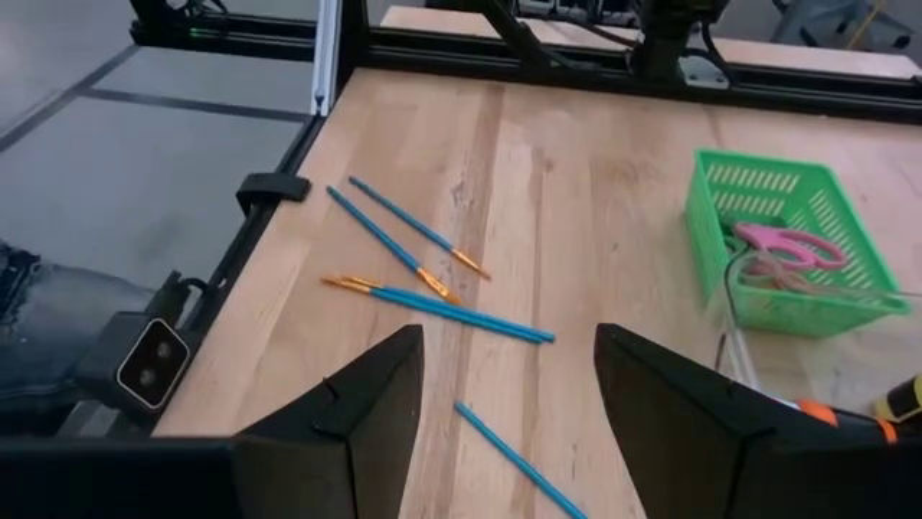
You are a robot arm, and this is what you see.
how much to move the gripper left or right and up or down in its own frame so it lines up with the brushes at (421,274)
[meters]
left: 0.044 metres, down: 0.083 metres
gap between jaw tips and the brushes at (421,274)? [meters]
0.261 metres
